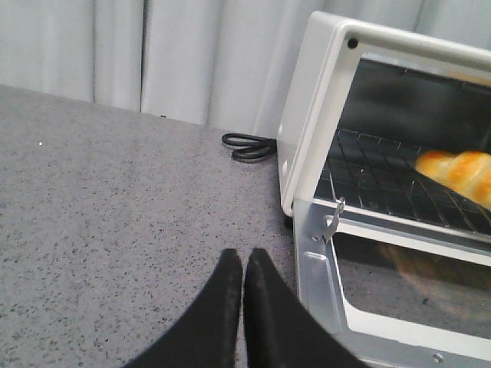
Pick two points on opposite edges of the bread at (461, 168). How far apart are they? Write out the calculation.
Physical span: about 4.0 cm
Edges: (451, 189), (471, 151)
Apparent span = sqrt((471 - 451)^2 + (189 - 151)^2) = 43 px
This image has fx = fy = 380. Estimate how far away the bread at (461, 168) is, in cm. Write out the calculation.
Distance = focal length * physical span / apparent span = 380 * 4.0 / 43 = 35.3 cm
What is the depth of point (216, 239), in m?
0.34
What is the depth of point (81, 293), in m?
0.26
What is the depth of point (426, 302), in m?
0.32
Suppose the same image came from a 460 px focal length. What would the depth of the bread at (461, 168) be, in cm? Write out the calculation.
Distance = focal length * physical span / apparent span = 460 * 4.0 / 43 = 42.8 cm
